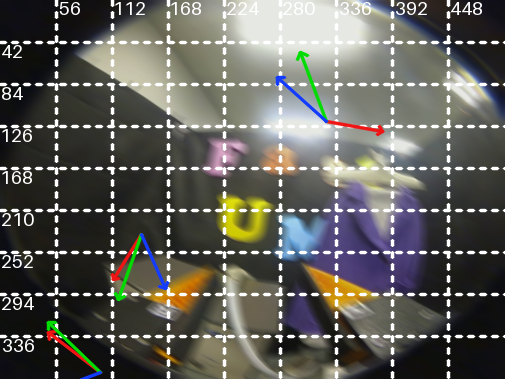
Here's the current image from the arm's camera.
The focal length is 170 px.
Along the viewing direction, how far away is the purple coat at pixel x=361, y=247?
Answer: approx. 15.3 in
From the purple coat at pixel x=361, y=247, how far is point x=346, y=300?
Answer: approx. 16.5 in
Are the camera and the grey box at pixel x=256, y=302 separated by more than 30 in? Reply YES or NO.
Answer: NO
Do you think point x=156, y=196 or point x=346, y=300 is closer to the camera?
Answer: point x=346, y=300
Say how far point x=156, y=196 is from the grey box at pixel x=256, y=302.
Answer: approx. 39.2 in
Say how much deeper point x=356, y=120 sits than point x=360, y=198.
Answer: approx. 68.4 in
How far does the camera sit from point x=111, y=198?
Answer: approx. 28.5 in
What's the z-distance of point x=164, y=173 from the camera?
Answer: approx. 44.9 in
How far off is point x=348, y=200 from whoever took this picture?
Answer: approx. 17.7 in
